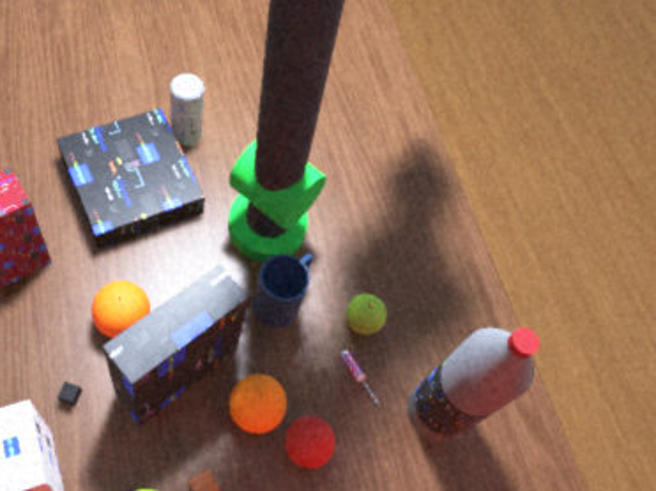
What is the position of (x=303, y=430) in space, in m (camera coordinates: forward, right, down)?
(0.952, -0.035, 0.246)

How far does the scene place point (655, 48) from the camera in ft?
8.283

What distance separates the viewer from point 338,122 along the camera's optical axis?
1277 millimetres

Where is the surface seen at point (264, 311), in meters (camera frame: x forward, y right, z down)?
(1.035, -0.095, 0.097)

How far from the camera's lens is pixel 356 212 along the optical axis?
3.921ft

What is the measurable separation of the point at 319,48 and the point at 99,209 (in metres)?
0.504

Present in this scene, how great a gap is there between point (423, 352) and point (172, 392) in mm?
388

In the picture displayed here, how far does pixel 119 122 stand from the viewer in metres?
1.129

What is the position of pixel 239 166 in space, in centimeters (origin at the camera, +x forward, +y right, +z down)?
(98.7, -12.7, -11.2)

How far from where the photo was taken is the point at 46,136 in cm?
115.0

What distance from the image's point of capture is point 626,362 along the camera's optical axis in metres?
1.928

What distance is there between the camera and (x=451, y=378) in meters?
0.885

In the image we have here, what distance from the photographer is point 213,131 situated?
1.217m

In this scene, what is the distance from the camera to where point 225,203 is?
45.49 inches
